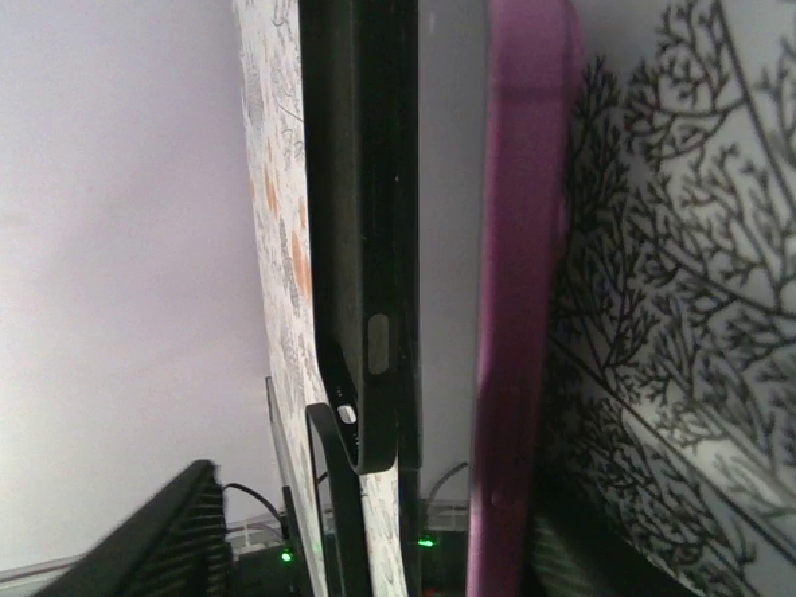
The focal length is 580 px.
Centering the claw on the magenta phone case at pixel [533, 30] means moving it 1.6 cm to the right and 7.0 cm up.
